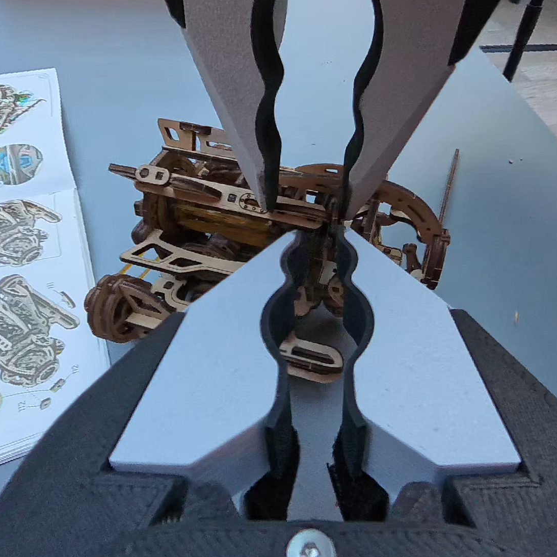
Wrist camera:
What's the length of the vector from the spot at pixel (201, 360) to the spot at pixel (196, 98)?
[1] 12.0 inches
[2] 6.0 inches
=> 1
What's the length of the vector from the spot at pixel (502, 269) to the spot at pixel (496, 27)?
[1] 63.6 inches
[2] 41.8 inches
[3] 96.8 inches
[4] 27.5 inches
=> 3
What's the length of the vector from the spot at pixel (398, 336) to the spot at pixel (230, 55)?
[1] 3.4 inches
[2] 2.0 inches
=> 1
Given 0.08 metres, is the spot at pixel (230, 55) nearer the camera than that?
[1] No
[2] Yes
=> 1
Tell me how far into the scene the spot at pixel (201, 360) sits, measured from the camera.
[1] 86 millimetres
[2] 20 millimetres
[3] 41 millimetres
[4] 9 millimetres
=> 1
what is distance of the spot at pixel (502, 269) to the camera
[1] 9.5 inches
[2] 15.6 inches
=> 1
